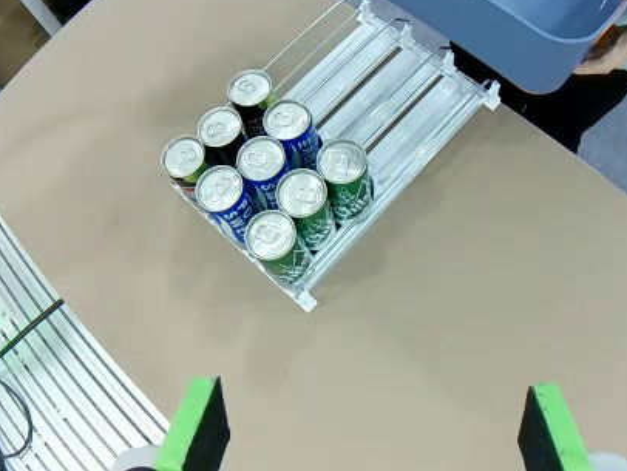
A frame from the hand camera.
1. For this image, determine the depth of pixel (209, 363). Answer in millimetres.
Roughly 660 millimeters
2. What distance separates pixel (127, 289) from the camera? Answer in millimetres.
Roughly 708 millimeters
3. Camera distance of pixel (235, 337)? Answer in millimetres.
Roughly 665 millimeters
